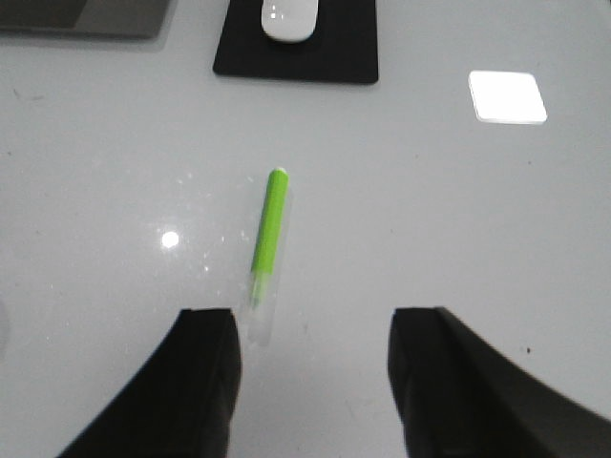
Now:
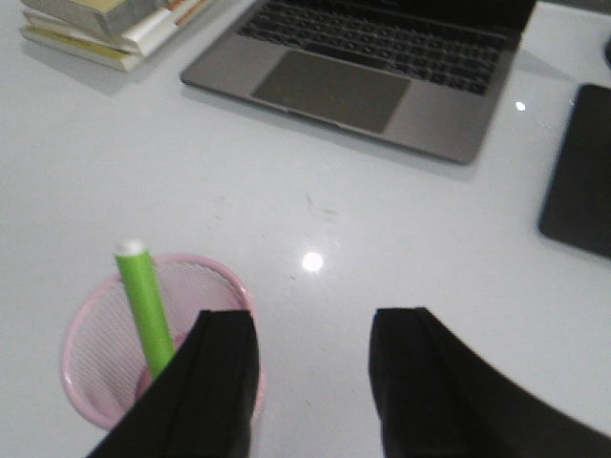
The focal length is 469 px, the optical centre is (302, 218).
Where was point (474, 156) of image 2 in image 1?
[159, 26]
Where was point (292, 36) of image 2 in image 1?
out of view
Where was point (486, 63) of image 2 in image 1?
out of view
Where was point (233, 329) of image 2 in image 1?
on the gripper
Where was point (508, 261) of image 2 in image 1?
[192, 98]
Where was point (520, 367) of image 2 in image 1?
[204, 162]
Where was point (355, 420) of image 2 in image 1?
[77, 233]
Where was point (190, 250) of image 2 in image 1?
out of view
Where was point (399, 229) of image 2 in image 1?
[102, 96]
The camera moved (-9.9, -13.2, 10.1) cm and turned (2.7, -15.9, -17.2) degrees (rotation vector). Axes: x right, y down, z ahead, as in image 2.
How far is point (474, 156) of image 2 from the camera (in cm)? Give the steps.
Match in image 1: (159, 26)
Lens distortion: small
Without the rotation = (159, 26) rotated by (-2.7, 15.9, 17.2) degrees = (349, 43)
Parallax in x = 349 - 474 = -125 px
Pixels from centre = 349 - 302 = 47 px
Depth = (focal length · move right - pixels from centre · move ahead) / parallax = (469 · (-9.9) - 47 · 10.1) / (-125) = (-4643.1 - 474.7) / (-125) = -5117.8 / (-125) = 40.9 cm
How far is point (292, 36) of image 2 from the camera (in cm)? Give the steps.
Match in image 1: out of view, so can't triangulate
Depth ≈ 51.6 cm
